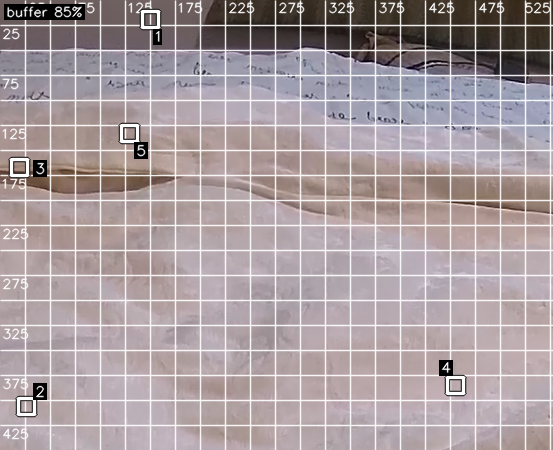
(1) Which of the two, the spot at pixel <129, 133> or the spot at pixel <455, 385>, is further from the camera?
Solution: spot at pixel <129, 133>
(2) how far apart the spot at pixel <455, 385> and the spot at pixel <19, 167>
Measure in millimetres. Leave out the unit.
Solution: 239
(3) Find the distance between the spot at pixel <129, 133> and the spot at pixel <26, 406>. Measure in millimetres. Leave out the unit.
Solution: 187
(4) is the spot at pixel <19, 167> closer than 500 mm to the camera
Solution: Yes
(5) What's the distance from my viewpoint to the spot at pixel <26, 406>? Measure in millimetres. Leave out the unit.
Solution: 175
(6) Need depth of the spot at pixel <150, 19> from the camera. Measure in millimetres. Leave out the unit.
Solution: 1513
